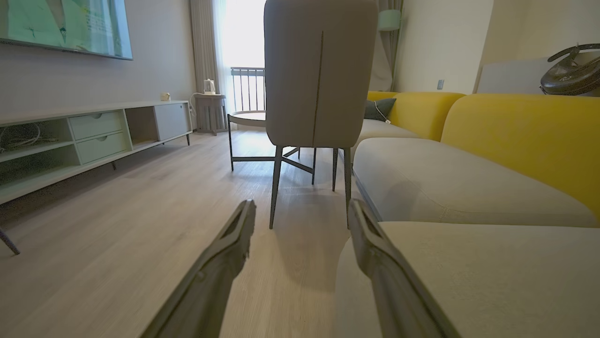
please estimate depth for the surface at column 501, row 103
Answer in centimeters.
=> Approx. 120.9 centimeters.
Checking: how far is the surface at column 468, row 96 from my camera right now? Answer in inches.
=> Approx. 59.1 inches.
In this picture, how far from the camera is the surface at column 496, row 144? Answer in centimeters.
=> Approx. 121.4 centimeters.
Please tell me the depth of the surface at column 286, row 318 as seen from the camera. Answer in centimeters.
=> Approx. 68.8 centimeters.
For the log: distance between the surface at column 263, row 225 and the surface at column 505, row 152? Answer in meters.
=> Approx. 1.271 meters.
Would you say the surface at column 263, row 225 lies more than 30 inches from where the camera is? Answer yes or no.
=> Yes.
